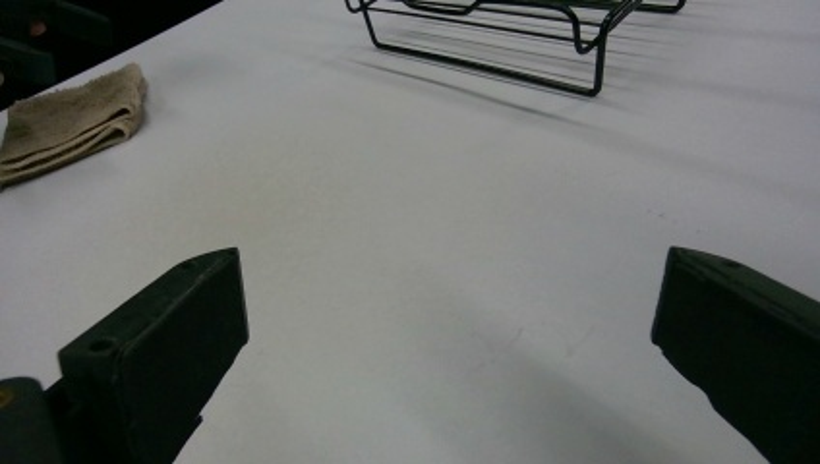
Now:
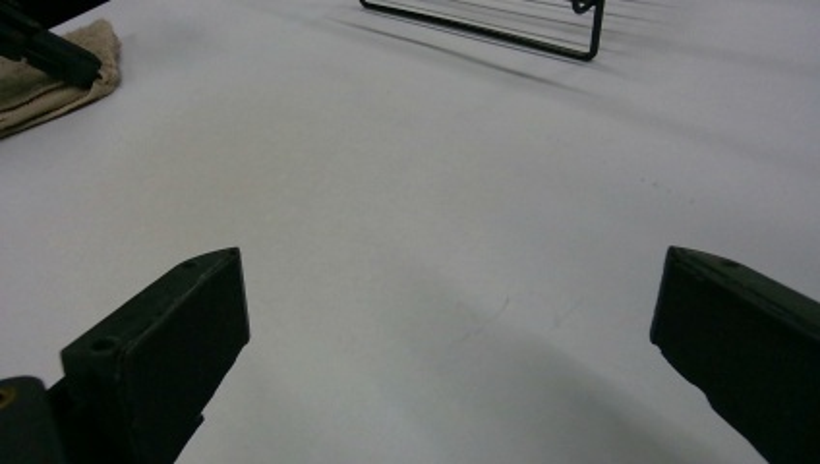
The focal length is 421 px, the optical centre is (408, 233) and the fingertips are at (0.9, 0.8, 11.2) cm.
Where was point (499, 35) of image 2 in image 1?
[508, 73]
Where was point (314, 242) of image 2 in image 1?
[332, 274]
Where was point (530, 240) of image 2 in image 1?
[542, 271]
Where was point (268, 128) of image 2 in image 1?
[286, 165]
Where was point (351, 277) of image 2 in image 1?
[368, 307]
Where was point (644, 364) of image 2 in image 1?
[657, 394]
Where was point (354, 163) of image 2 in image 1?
[370, 197]
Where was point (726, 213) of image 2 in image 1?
[732, 243]
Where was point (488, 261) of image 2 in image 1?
[501, 292]
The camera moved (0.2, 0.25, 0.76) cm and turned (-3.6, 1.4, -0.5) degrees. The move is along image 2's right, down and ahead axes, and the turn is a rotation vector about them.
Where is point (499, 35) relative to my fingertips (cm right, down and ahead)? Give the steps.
Match in image 1: (508, 73)
Lens distortion: small
Without the rotation = (508, 73) rotated by (3.6, -1.4, 0.5) degrees = (501, 44)
Disparity in y = 44 - 35 = 9 px, too small to triangulate
Estimated depth ≈ 26.6 cm
Right of the camera = (x - centre x) · depth / focal length = (499 - 408) · 26.6 / 421 = 5.7 cm
Down from the camera = (y - centre y) · depth / focal length = (35 - 233) · 26.6 / 421 = -12.5 cm
From the fingertips = (right, down, depth) - fingertips = (5.7, -12.5, 26.6) - (0.9, 0.8, 11.2) = (4.8, -13.3, 15.4) cm
Would closing now pinch that exact spot? no
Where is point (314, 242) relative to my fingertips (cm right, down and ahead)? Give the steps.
Match in image 1: (332, 274)
Lens distortion: small
Without the rotation = (332, 274) rotated by (3.6, -1.4, 0.5) degrees = (321, 247)
Disparity in x = 321 - 314 = 7 px, too small to triangulate
Estimated depth ≈ 19.3 cm
Right of the camera = (x - centre x) · depth / focal length = (314 - 408) · 19.3 / 421 = -4.3 cm
Down from the camera = (y - centre y) · depth / focal length = (242 - 233) · 19.3 / 421 = 0.4 cm
From the fingertips = (right, down, depth) - fingertips = (-4.3, 0.4, 19.3) - (0.9, 0.8, 11.2) = (-5.2, -0.4, 8.1) cm
Would closing now pinch that exact spot? no
